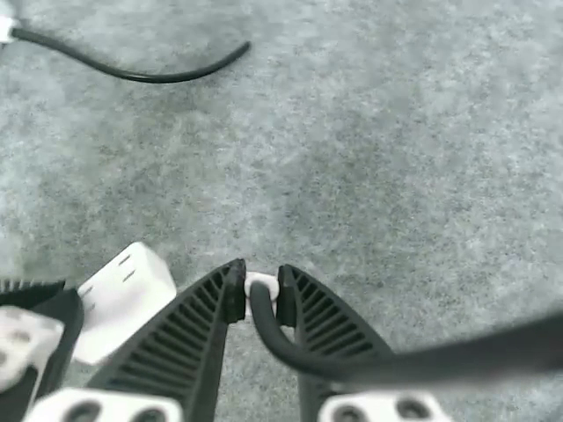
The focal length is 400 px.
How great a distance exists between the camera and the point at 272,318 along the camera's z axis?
110 millimetres

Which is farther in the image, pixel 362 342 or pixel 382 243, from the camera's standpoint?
pixel 382 243

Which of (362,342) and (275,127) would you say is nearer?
(362,342)

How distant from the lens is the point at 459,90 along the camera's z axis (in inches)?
8.31

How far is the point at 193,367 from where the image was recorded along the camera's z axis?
8.6 centimetres

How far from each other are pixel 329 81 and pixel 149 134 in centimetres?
9.8

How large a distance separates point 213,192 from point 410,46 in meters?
0.131

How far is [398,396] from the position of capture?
0.076 metres

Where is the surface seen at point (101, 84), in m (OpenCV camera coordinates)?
(-0.098, -0.066, 0.208)

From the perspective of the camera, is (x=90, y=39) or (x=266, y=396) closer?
(x=266, y=396)

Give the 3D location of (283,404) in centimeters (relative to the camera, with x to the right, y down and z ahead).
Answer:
(-0.3, 9.3, 19.1)

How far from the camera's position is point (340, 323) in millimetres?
103

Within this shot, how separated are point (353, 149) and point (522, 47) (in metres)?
0.109

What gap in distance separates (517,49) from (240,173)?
0.164 meters

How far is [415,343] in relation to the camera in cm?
19.5

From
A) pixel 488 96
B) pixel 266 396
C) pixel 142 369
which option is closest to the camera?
pixel 142 369

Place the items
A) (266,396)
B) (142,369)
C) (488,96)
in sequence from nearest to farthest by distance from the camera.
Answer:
(142,369), (266,396), (488,96)

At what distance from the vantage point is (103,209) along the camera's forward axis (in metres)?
0.200

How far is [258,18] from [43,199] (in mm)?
146

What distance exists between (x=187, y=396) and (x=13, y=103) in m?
0.201

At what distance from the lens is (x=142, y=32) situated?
212mm

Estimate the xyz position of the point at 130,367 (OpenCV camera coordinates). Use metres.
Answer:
(-0.033, 0.033, 0.084)

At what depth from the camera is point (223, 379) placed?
192 millimetres
